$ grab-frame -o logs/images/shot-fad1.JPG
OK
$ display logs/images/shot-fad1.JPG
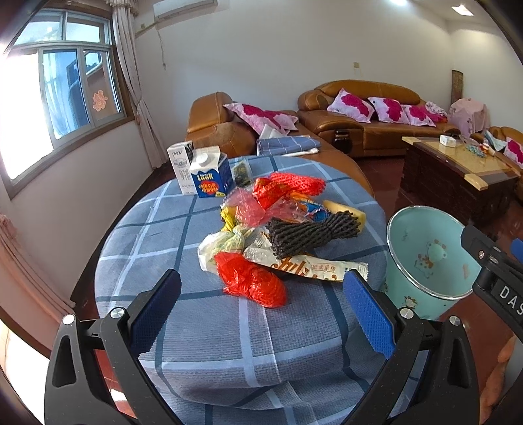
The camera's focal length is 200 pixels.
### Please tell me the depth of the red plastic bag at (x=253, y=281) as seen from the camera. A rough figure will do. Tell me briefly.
Close to 0.21 metres.

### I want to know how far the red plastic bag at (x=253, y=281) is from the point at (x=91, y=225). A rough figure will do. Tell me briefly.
Close to 1.69 metres.

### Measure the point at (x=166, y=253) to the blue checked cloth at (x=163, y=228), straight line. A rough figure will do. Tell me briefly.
The distance is about 0.08 metres.

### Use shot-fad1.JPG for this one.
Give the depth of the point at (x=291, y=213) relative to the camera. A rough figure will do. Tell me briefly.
It's about 0.31 metres away.

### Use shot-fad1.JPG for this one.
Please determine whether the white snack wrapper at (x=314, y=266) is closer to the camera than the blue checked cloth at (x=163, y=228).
Yes.

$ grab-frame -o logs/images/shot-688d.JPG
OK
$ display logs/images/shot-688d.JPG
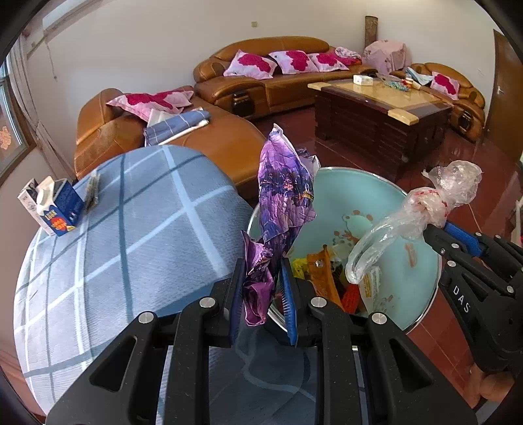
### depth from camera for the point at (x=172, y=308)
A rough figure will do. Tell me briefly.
About 0.15 metres from the camera.

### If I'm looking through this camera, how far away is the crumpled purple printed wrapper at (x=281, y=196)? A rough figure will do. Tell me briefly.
Roughly 0.13 metres.

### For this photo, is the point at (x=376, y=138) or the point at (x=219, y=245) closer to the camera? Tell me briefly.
Closer: the point at (x=219, y=245)

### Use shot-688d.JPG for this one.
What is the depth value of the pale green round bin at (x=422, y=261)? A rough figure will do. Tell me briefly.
Its depth is about 0.18 metres.

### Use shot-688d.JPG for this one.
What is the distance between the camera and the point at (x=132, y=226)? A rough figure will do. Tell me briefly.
Looks like 0.23 metres.

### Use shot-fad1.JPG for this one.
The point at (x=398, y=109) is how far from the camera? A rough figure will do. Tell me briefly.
Depth: 1.79 metres.

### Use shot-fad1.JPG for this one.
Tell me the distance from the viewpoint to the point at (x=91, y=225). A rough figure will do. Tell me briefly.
The point at (x=91, y=225) sits about 1.20 metres away.

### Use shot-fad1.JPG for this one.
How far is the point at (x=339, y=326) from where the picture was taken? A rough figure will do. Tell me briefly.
0.18 metres or so.

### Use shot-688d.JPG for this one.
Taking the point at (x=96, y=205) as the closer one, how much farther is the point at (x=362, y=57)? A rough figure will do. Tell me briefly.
2.15 metres, approximately.

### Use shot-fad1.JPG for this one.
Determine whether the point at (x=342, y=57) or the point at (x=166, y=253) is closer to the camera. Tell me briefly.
Pretty sure it's the point at (x=166, y=253).

